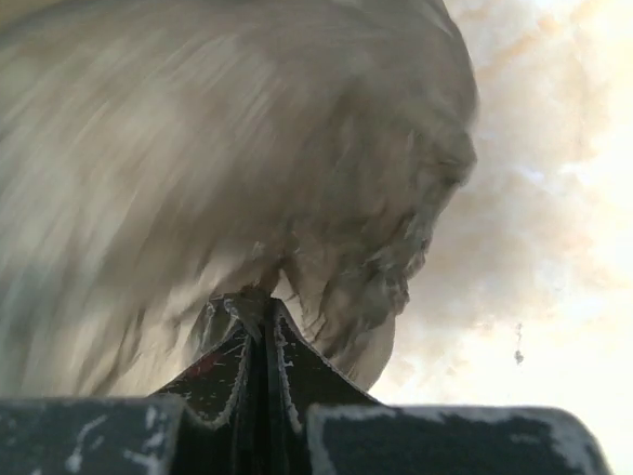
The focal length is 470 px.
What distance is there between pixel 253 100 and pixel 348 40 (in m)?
0.047

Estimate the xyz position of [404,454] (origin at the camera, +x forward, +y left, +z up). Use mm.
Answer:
(31, -6, -14)

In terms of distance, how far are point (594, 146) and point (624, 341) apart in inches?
3.70

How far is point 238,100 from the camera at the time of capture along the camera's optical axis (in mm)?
180

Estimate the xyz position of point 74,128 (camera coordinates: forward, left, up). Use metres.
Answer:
(0.180, 0.097, 0.044)

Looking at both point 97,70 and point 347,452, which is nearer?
point 347,452

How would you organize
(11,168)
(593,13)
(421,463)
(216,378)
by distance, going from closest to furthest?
(421,463) < (216,378) < (11,168) < (593,13)

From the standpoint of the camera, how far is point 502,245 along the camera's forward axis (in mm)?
257

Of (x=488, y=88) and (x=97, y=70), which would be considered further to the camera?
(x=488, y=88)

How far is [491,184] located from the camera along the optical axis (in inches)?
10.19

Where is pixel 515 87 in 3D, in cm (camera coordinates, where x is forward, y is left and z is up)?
(25.1, -10.3, 7.8)

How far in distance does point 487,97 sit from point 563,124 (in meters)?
0.040

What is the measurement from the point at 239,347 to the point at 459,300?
197 mm

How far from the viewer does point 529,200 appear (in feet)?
0.821

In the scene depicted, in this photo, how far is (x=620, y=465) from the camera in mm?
234

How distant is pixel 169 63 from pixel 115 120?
0.104ft

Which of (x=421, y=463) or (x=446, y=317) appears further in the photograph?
(x=446, y=317)

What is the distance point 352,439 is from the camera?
3.2cm

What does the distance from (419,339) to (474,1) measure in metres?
0.191

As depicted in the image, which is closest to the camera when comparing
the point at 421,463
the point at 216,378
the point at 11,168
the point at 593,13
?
the point at 421,463

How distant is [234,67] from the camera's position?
0.182 meters

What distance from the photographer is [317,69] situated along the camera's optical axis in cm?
18.4

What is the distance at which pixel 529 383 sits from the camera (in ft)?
0.829
